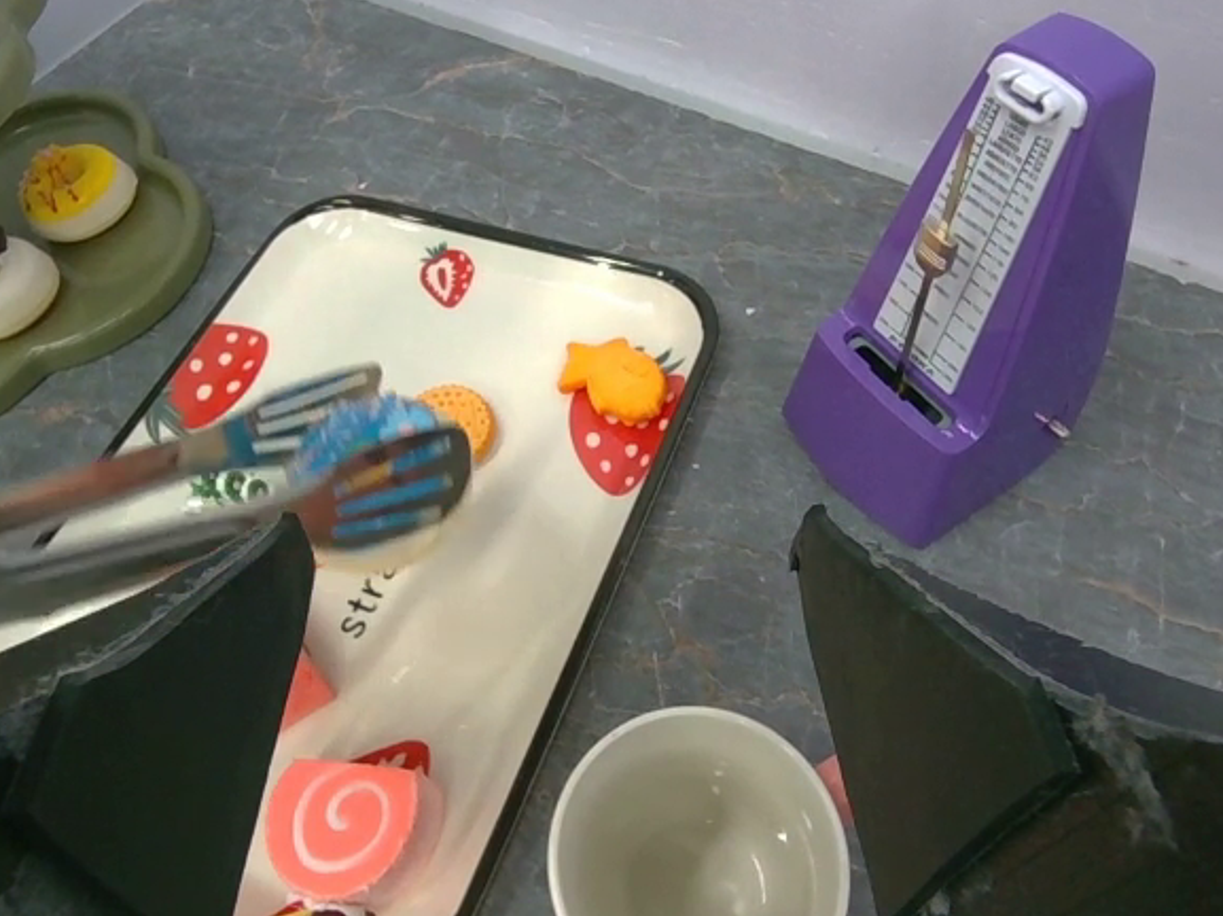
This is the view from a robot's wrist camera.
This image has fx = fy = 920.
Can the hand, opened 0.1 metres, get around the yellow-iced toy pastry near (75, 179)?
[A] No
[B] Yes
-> [B]
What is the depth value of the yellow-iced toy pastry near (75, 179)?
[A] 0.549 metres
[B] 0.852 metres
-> [A]
